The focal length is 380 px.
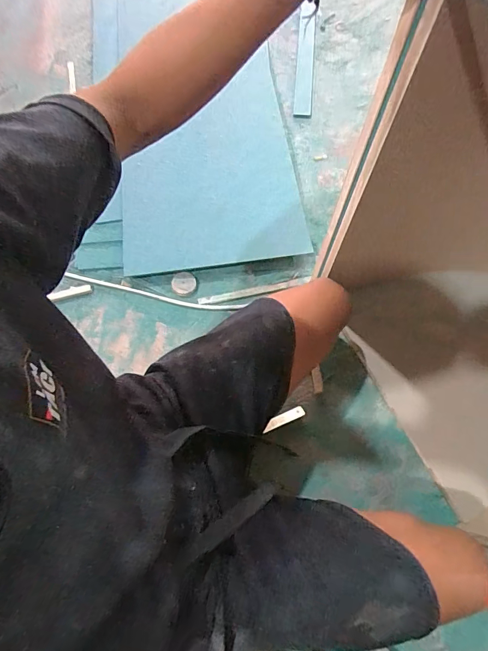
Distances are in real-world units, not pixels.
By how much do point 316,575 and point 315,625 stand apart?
5.0 centimetres

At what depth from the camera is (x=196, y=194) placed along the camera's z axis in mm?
1038

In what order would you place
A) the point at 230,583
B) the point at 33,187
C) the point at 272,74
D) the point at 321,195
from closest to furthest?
the point at 33,187, the point at 230,583, the point at 321,195, the point at 272,74

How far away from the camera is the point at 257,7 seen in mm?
331

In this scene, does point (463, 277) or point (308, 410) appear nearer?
point (308, 410)

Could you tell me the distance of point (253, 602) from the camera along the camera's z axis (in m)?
0.454

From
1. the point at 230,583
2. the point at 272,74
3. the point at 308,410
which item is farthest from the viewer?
the point at 272,74

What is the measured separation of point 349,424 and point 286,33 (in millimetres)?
1464

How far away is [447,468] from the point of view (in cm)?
76.7

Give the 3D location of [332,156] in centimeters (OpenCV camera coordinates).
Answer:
(26.1, -50.1, 113.3)

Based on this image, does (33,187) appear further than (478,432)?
No

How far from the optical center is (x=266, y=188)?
107.4cm

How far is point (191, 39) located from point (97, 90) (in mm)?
98

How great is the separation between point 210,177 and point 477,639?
119.6 cm

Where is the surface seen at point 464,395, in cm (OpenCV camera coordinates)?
(47.8, 15.1, 83.1)

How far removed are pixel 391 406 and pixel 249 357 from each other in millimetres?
416

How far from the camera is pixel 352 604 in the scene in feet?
1.542

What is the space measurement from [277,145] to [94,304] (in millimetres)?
714

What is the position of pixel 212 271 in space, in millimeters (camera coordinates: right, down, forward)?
(-79, -137, 963)

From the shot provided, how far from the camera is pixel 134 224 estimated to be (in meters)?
1.011

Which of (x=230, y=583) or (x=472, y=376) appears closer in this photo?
(x=230, y=583)

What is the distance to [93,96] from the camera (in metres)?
0.343

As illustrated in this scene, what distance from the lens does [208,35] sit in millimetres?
349
